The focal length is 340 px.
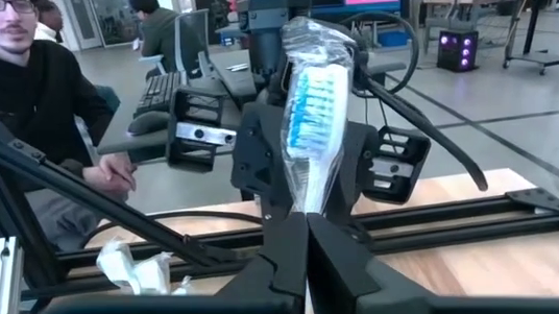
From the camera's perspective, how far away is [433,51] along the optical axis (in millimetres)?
5116

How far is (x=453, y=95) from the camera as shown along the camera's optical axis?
366.9cm

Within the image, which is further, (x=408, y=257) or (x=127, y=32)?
(x=127, y=32)

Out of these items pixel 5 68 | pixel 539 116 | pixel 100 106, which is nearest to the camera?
pixel 5 68

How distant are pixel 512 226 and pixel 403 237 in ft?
0.503

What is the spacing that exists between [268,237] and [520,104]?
363.7cm

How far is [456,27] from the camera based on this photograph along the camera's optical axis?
453.8cm

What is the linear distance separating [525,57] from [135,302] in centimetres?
540.6

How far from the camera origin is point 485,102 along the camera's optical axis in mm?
3376

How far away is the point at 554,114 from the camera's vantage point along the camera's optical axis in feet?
9.846

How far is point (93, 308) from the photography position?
34 mm

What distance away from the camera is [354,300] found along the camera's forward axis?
0.197 feet

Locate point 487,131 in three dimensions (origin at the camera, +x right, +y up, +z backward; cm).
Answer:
(172.4, 20.6, -283.5)

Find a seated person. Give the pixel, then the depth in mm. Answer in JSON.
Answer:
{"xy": [11, 73], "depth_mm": 940}

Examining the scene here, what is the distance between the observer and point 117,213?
0.408 m

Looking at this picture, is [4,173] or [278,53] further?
[4,173]

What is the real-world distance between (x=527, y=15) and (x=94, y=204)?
18.550ft

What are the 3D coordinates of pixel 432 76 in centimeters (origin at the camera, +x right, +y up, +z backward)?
(195.4, 102.6, -439.7)
